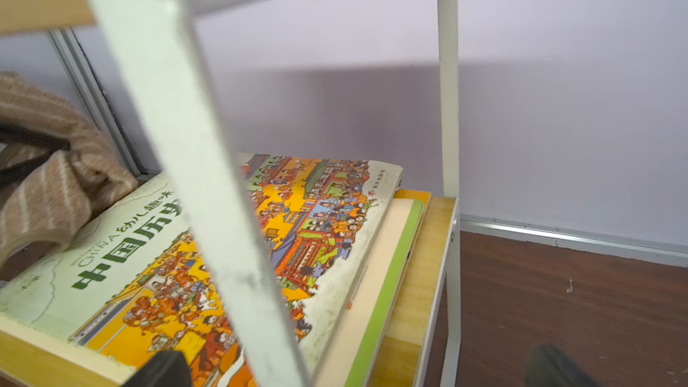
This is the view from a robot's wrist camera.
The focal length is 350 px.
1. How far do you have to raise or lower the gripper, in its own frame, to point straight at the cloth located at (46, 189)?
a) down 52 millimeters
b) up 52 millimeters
a
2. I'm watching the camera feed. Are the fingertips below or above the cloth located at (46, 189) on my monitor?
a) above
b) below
b
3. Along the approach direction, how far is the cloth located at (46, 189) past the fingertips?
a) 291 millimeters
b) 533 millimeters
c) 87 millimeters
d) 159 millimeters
d
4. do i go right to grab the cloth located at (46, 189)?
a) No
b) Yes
a
